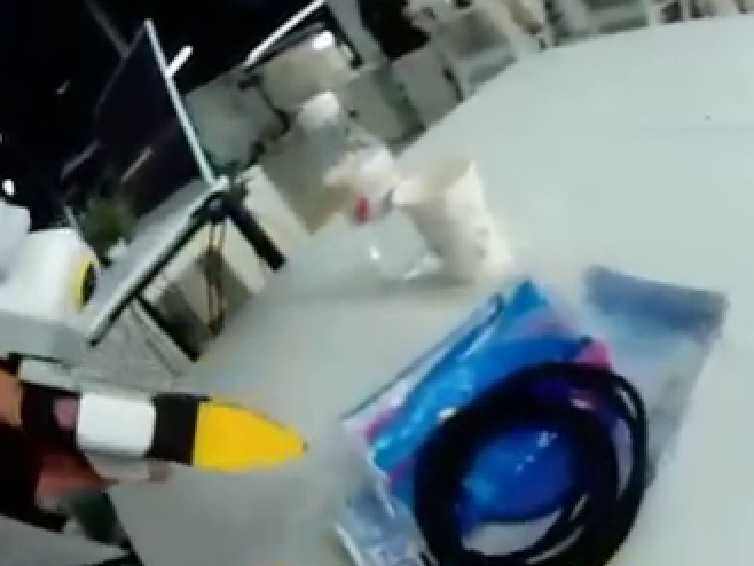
Operator: Could you tell me the width of the cup at (445, 202) in centimeters? Number only.
Robot: 5.2
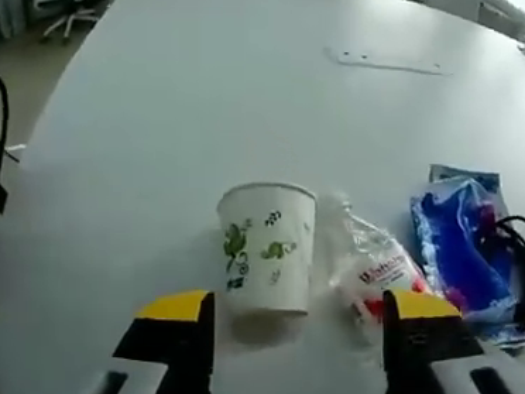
Operator: Could you tell me the width of the paper cup in centimeters? Number only.
Robot: 5.6
